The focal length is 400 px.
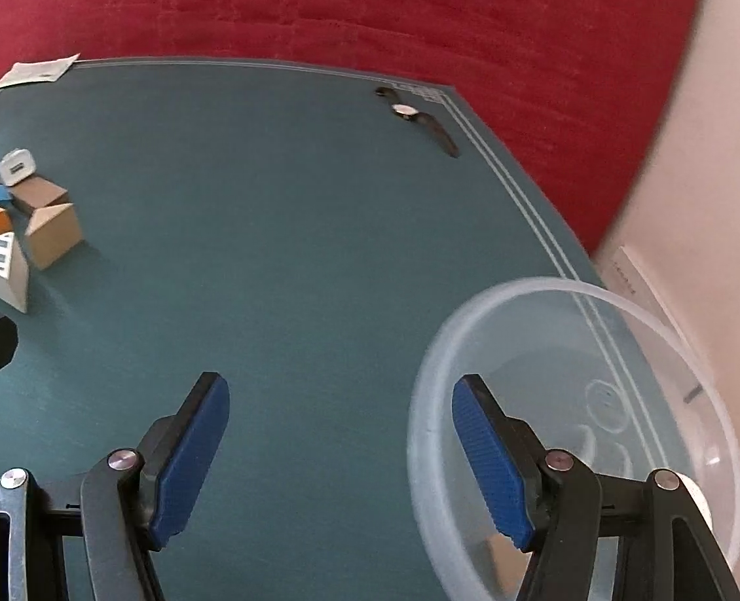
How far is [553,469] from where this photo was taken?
0.074m

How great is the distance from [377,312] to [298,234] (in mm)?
78

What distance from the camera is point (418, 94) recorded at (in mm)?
530

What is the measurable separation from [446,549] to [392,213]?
0.239m

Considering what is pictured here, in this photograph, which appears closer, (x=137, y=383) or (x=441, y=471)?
(x=441, y=471)

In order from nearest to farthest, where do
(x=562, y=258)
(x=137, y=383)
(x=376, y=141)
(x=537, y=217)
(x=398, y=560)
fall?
(x=398, y=560)
(x=137, y=383)
(x=562, y=258)
(x=537, y=217)
(x=376, y=141)

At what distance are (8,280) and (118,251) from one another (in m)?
0.077

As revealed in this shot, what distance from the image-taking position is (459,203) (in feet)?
1.105

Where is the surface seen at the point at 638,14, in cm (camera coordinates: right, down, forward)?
(53.1, -52.2, 49.4)

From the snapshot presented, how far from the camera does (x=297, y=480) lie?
0.509 feet

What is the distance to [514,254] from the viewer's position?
30.3 cm

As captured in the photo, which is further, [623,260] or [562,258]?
[623,260]

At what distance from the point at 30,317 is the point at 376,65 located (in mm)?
595

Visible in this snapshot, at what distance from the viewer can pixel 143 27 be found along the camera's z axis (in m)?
0.458

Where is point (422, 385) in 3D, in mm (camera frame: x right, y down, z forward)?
(22, 35, 164)

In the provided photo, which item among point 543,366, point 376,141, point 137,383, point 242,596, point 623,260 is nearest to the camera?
point 242,596

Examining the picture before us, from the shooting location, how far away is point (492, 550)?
14.5cm

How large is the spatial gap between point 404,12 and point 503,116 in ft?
0.845

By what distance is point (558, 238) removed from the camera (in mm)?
336

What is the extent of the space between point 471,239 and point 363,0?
1.498 ft

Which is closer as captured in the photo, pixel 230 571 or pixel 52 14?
pixel 230 571

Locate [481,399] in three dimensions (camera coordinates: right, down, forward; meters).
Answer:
(0.029, 0.026, 0.101)

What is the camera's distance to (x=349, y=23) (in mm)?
516
